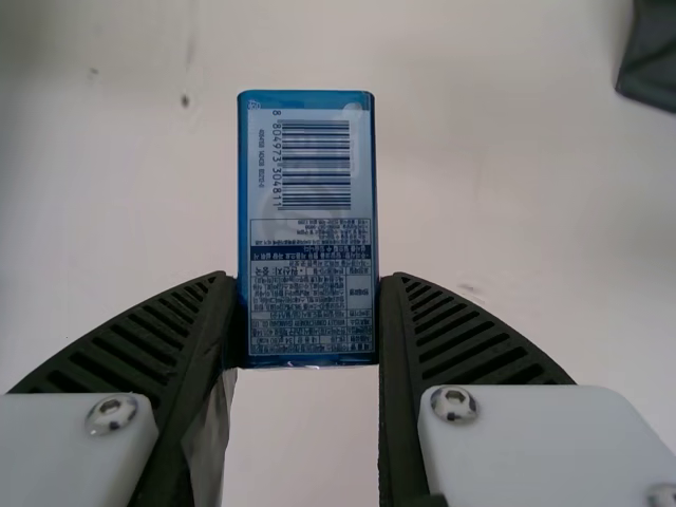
Question: How wide do my fingers need to spread to hold the blue box? Give it in centimeters. Just the number.
Answer: 3.9

Question: How far from the camera would you say the blue box is? Give it in centimeters. Just the number.
Answer: 11.7

Question: What is the longest dimension of the blue box? Give it in centimeters. Just the number.
Answer: 7.8

